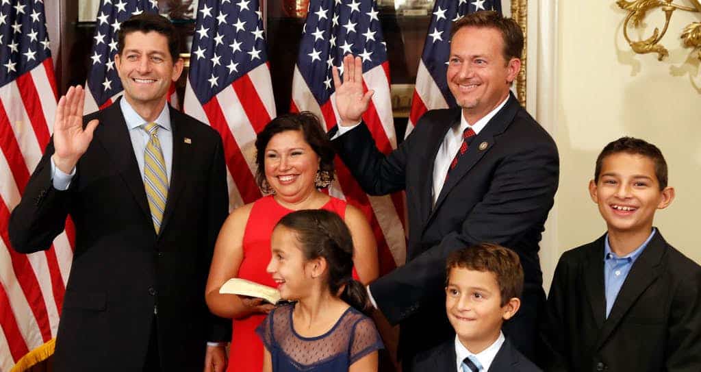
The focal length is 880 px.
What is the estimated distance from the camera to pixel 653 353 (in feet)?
8.55

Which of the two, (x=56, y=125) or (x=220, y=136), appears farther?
(x=220, y=136)

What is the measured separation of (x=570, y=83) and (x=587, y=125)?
0.62 feet

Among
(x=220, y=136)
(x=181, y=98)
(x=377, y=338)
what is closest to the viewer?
(x=377, y=338)

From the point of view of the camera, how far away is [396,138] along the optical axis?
396 centimetres

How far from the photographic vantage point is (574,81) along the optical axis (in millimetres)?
3738

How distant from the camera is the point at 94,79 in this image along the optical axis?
3.86m

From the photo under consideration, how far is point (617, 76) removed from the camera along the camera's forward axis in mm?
3707

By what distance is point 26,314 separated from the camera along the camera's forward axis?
388cm

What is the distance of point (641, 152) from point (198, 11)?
2041mm

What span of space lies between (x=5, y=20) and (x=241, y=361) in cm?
185

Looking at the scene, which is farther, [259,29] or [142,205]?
[259,29]

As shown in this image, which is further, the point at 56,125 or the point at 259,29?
the point at 259,29

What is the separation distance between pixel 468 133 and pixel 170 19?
5.91 feet

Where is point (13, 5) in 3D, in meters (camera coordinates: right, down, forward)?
(-1.46, -0.78, 3.80)

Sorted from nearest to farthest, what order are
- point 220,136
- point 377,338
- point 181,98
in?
point 377,338 → point 220,136 → point 181,98

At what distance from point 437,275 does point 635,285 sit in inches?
23.6

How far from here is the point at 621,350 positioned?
8.69ft

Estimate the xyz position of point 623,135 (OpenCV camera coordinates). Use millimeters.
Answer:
(1153, -211, 3713)

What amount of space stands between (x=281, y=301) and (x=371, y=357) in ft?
1.31

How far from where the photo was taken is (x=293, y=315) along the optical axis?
2766 millimetres

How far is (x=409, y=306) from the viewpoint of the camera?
2.78m

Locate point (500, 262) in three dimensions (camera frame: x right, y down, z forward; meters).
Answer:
(0.43, 0.22, 2.55)
